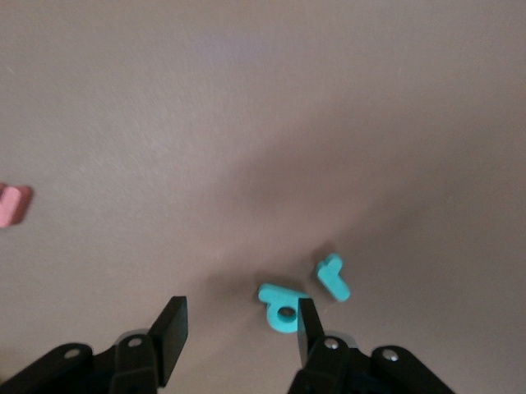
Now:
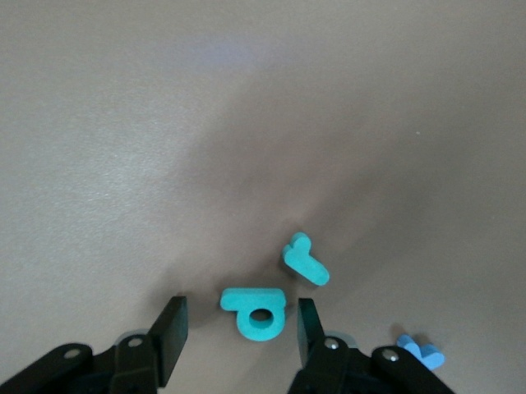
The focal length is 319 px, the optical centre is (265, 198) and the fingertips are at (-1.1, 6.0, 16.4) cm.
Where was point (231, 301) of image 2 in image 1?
[267, 295]
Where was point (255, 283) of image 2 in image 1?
[288, 285]
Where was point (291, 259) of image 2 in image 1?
[323, 274]
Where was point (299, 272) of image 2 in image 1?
[326, 286]
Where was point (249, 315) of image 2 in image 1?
[278, 310]
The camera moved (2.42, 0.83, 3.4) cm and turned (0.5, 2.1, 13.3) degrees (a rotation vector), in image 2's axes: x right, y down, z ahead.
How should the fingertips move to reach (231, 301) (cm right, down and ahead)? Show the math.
Match in image 1: (267, 295)
Lens distortion: small
With the camera's turn undone = (267, 295) rotated by (-0.5, -2.1, -13.3) degrees = (278, 296)
Shift in x = 278 − 231 = 47 px
Pixels from centre = 278 − 265 = 13 px
Depth = (focal length × move right − pixels from centre × move ahead) / shift = (319 × 2.42 − 13 × 3.4) / 47 = (771.98 − 44.2) / 47 = 727.78 / 47 = 15.5 cm
Right of the camera = (x − centre x) × depth / focal length = (231 − 265) × 15.5 / 319 = -1.7 cm
Down from the camera = (y − centre y) × depth / focal length = (301 − 198) × 15.5 / 319 = 5.0 cm
Offset = (right, down, depth) − fingertips = (-1.7, 5.0, 15.5) − (-1.1, 6.0, 16.4) = (-0.6, -1.0, -0.9) cm
If I closed now, would that point be between the fingertips? maybe
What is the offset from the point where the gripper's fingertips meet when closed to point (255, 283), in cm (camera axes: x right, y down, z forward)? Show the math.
Match in image 1: (288, 285)
Lens distortion: small
With the camera's turn undone = (288, 285) rotated by (-0.5, -2.1, -13.3) degrees = (296, 281)
Shift in x = 296 − 255 = 41 px
Pixels from centre = 296 − 265 = 31 px
Depth = (focal length × move right − pixels from centre × move ahead) / shift = (319 × 2.42 − 31 × 3.4) / 41 = (771.98 − 105.4) / 41 = 666.58 / 41 = 16.3 cm
Right of the camera = (x − centre x) × depth / focal length = (255 − 265) × 16.3 / 319 = -0.5 cm
Down from the camera = (y − centre y) × depth / focal length = (283 − 198) × 16.3 / 319 = 4.3 cm
Offset = (right, down, depth) − fingertips = (-0.5, 4.3, 16.3) − (-1.1, 6.0, 16.4) = (0.6, -1.7, -0.1) cm
If I closed now, would that point be between the fingertips? maybe
